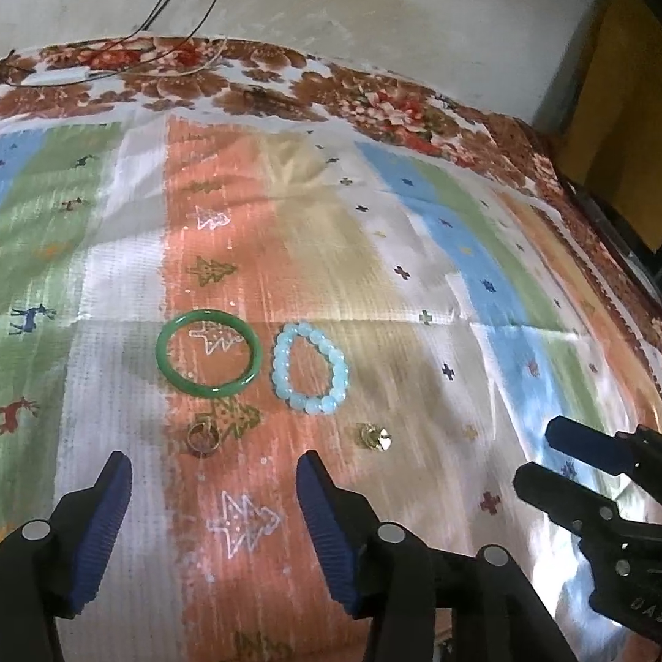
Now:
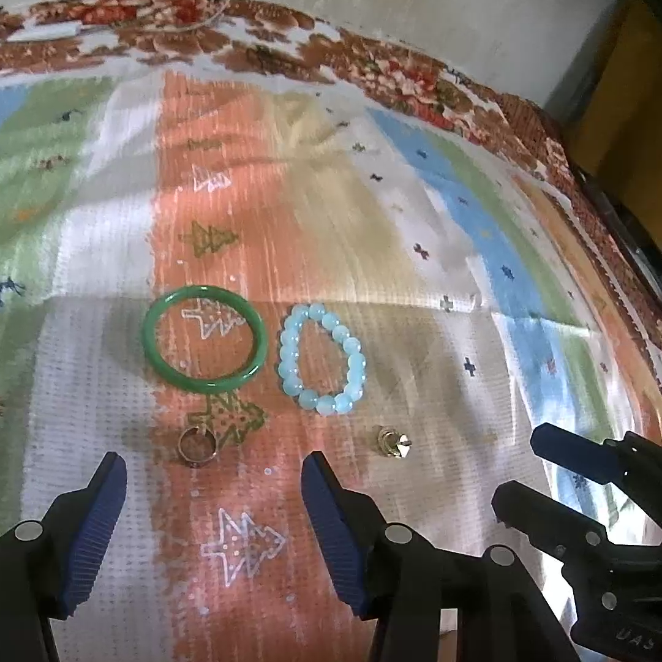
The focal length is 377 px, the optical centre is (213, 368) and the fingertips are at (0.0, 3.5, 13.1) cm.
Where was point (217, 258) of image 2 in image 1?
[218, 287]
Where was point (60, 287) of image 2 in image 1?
[86, 312]
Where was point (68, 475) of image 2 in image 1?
[94, 464]
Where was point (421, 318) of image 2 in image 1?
[401, 331]
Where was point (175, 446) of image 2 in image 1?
[185, 439]
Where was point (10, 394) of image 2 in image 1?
[45, 398]
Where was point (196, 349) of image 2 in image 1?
[202, 362]
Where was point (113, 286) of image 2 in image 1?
[131, 311]
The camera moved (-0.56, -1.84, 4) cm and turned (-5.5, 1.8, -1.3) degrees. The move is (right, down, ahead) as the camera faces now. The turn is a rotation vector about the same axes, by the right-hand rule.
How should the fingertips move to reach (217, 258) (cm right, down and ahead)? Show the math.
Same point in image 1: (218, 287)
Lens distortion: too large to triangulate
Depth ≈ 25.3 cm
Right of the camera ≈ 0.3 cm
Down from the camera ≈ -7.6 cm
From the fingertips = (right, down, depth) - fingertips = (0.3, -7.6, 25.3) - (0.0, 3.5, 13.1) = (0.3, -11.1, 12.2) cm
Between the fingers? no
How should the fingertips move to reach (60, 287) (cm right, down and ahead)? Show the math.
Same point in image 1: (86, 312)
Lens distortion: too large to triangulate
Depth ≈ 22.2 cm
Right of the camera ≈ -9.7 cm
Down from the camera ≈ -5.2 cm
From the fingertips = (right, down, depth) - fingertips = (-9.7, -5.2, 22.2) - (0.0, 3.5, 13.1) = (-9.7, -8.7, 9.1) cm
Between the fingers? no
